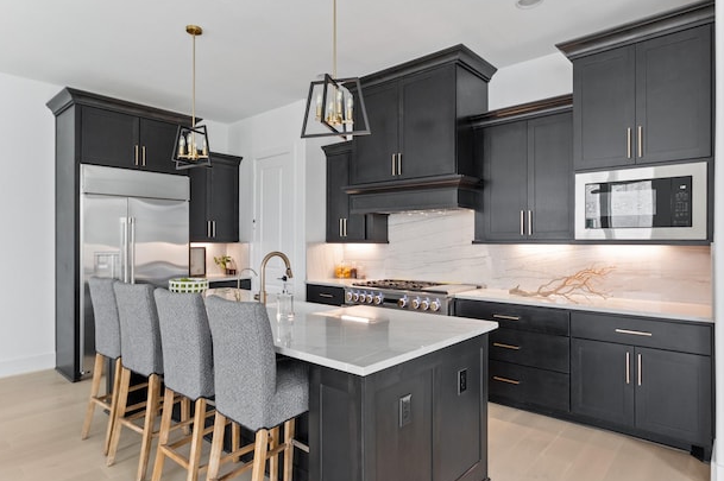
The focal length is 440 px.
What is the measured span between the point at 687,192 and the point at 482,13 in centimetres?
185

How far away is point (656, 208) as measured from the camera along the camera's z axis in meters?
2.90

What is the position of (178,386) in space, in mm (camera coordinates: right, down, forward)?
(-951, 760, 2310)

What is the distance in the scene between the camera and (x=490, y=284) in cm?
419

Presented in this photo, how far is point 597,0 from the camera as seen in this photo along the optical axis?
117 inches

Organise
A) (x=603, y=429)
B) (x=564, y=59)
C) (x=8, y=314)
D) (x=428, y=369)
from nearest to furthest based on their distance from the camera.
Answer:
(x=428, y=369), (x=603, y=429), (x=564, y=59), (x=8, y=314)

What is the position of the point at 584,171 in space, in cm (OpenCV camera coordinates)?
(161, -50, 318)

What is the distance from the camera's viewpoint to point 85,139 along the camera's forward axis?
441cm

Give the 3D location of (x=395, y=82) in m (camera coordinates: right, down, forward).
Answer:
(0.31, -1.46, 4.07)

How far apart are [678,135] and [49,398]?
526 centimetres

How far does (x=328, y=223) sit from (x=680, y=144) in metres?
3.43

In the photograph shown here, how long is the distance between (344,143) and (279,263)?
172cm

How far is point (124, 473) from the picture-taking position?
2637 millimetres

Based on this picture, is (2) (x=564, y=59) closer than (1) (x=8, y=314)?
Yes

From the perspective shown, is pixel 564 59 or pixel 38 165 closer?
pixel 564 59

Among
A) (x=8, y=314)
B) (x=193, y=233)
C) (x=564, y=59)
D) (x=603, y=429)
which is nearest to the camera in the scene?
(x=603, y=429)

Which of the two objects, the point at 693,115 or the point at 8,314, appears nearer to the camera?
the point at 693,115

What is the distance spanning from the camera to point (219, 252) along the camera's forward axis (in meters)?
6.19

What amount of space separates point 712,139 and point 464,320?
1.91 m

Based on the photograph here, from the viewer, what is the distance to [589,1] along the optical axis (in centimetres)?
298

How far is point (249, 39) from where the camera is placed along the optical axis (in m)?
3.65

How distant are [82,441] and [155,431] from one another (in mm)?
614

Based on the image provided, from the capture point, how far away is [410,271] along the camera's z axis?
4763 mm
